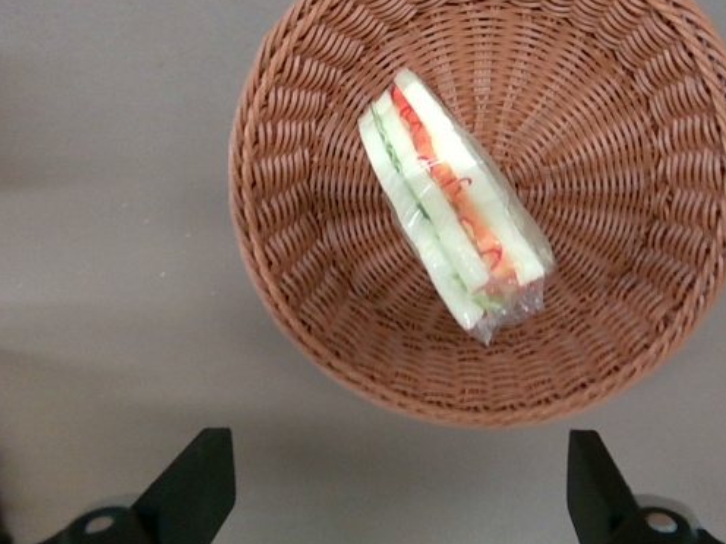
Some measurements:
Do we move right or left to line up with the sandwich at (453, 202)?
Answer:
right
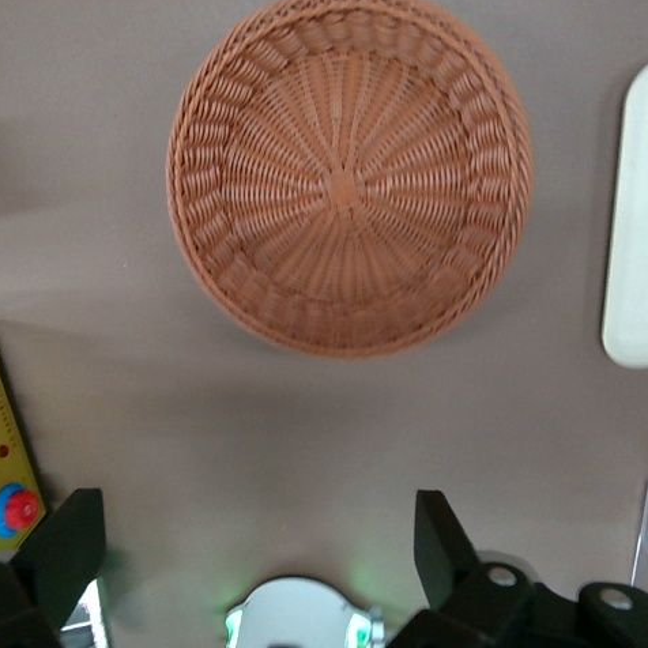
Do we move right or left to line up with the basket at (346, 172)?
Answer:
right
